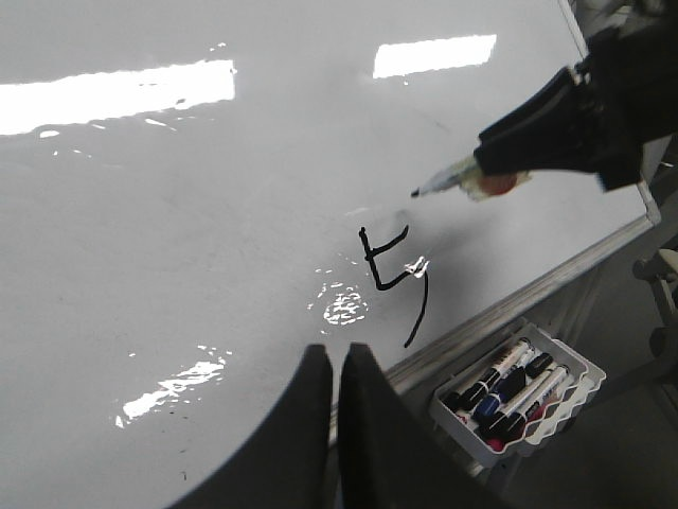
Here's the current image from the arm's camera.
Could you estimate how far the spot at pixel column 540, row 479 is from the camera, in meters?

1.286 m

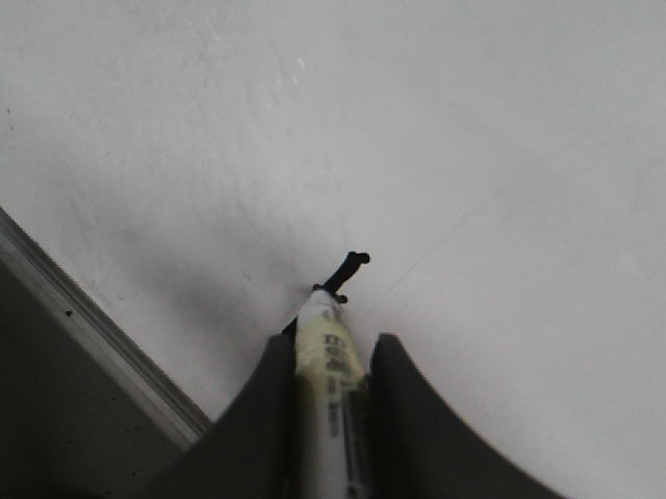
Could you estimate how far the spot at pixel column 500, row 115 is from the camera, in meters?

0.152 m

